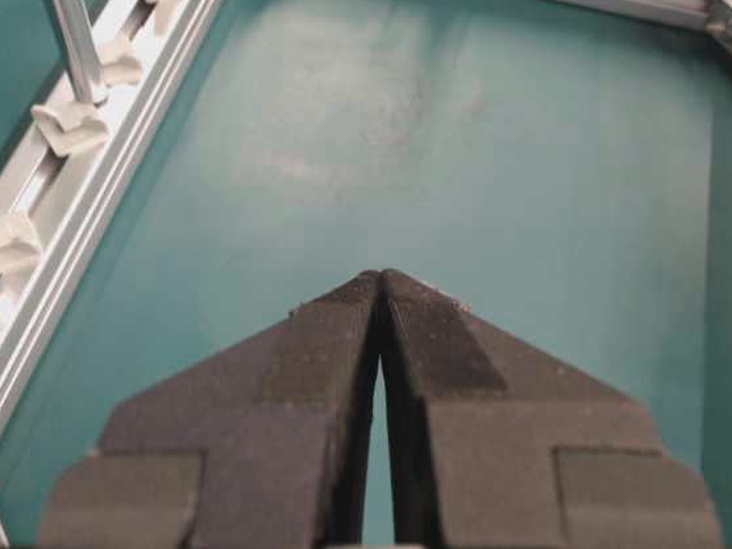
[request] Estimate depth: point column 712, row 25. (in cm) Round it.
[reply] 37 centimetres
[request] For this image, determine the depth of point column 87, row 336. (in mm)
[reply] 281 millimetres
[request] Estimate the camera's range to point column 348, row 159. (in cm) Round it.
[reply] 33 centimetres
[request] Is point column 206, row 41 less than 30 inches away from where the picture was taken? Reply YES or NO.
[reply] YES
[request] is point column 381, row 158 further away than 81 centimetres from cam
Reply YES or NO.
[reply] NO
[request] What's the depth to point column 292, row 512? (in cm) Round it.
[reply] 7 centimetres
